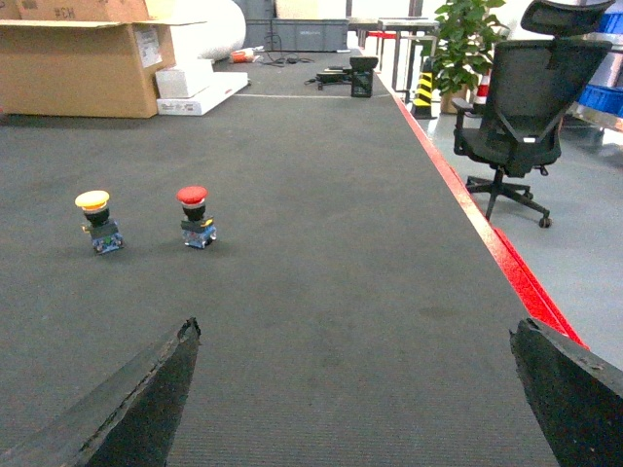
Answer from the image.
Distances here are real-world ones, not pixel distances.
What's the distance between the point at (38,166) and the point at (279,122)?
58.8 cm
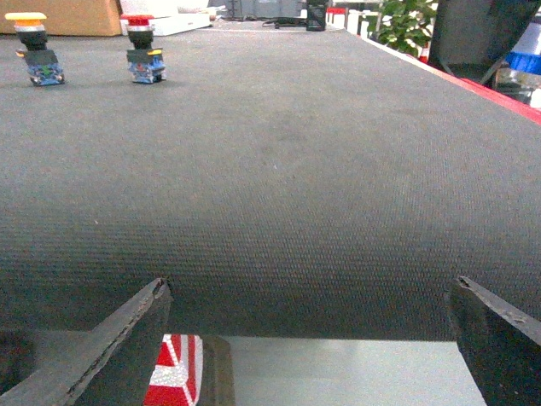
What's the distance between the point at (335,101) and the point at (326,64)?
25.8 cm
